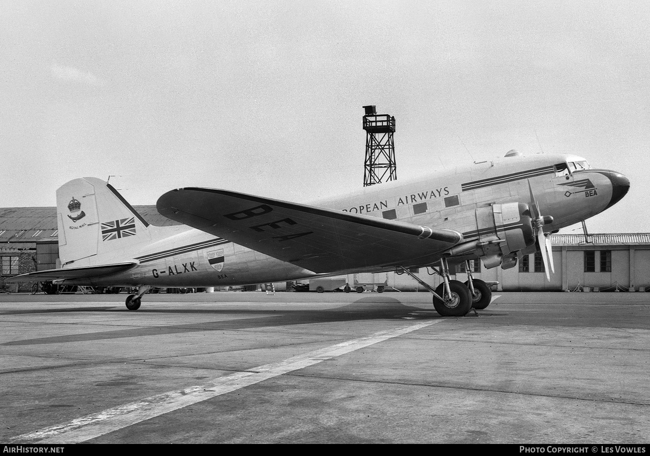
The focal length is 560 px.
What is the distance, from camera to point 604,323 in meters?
14.1

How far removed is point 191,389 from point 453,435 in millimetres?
2971

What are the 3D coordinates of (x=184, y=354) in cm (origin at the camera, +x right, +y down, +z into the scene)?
(-222, 200, 883)

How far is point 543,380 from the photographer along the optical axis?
642 centimetres

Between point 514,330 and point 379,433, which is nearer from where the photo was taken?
point 379,433

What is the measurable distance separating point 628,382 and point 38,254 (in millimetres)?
69208

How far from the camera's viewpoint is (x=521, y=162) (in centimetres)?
1773

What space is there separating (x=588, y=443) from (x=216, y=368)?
4.73 m

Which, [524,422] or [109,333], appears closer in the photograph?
[524,422]

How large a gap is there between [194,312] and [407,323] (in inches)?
378

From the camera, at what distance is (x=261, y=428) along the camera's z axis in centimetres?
437

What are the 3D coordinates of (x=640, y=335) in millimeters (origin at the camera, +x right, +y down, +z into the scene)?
(6333, 2161, 11180)

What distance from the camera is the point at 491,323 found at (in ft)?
46.7

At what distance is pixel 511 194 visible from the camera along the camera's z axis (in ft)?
57.4

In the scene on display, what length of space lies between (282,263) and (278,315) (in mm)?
2276

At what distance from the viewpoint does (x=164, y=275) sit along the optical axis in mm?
21859

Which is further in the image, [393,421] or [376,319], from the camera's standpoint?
[376,319]

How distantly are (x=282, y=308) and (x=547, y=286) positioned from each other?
3606cm

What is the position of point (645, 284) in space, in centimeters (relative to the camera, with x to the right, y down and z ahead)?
(2967, 524, 5156)

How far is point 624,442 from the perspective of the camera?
3.93 m

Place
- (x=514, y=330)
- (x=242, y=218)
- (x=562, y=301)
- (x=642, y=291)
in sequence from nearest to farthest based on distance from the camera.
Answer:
(x=514, y=330)
(x=242, y=218)
(x=562, y=301)
(x=642, y=291)

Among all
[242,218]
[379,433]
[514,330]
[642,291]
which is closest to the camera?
[379,433]

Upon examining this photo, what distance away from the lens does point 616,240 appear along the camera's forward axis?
56719 millimetres
